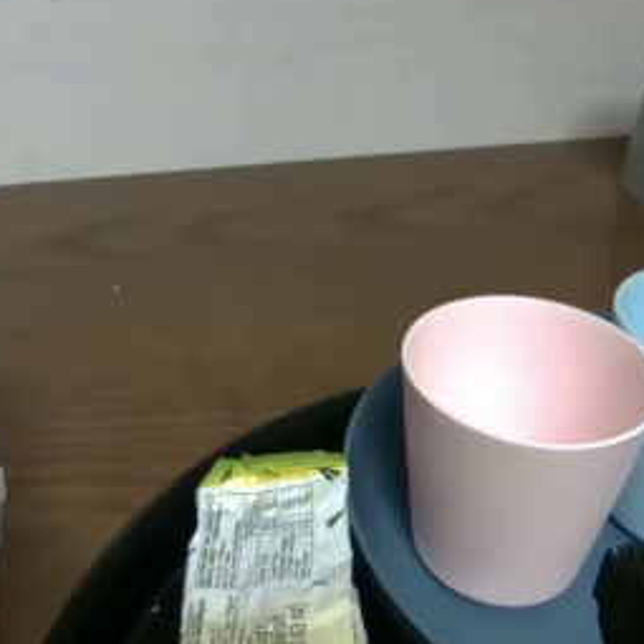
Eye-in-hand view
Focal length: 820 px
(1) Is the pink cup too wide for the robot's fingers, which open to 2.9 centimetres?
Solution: yes
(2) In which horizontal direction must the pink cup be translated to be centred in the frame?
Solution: left
